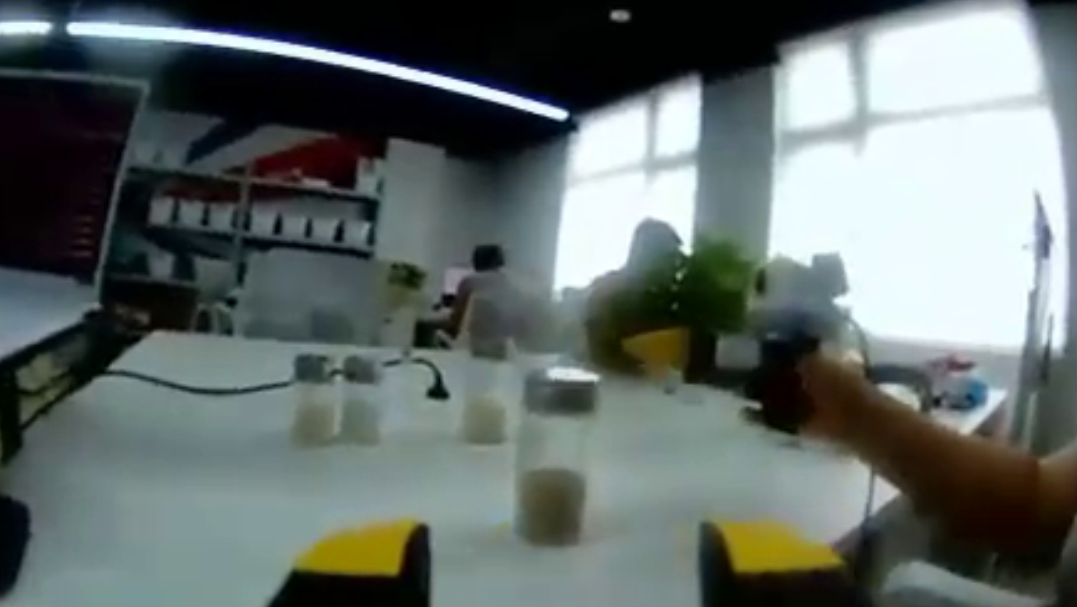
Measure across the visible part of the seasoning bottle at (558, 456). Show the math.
Physical size ~ 4.9 cm
Opposite edges: (519, 452), (588, 459)
Size in the image = sqrt((588 - 519)**2 + (459 - 452)**2) = 69 px
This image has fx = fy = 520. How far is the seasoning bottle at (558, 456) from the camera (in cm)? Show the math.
Depth = focal length * physical size / size in the image = 520 * 4.9 / 69 = 36.9 cm
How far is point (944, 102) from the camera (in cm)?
197.9
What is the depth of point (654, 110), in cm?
388.0
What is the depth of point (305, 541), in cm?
28.5
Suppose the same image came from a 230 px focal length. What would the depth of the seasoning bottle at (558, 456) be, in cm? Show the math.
Depth = focal length * physical size / size in the image = 230 * 4.9 / 69 = 16.3 cm
